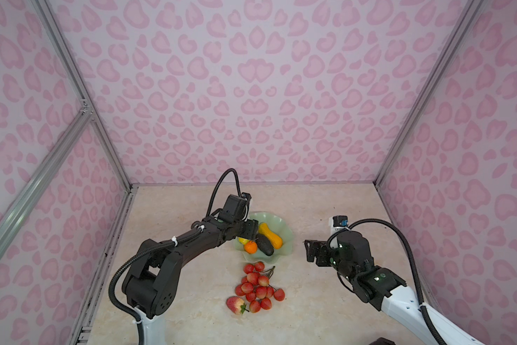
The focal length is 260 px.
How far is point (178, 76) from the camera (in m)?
0.90
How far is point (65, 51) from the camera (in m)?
0.80
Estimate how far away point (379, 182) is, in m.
1.24
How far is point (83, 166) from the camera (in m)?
0.95
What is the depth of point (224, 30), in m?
0.80
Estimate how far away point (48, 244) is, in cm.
78.1
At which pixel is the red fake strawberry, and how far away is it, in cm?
(237, 305), 83.4 cm
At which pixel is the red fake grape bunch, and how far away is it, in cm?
(255, 286), 86.7 cm
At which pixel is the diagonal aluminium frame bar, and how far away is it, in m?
(48, 162), 0.747 m
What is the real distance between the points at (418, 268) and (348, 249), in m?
0.61
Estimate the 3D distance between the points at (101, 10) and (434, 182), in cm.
120.5
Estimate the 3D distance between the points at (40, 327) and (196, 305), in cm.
44.3
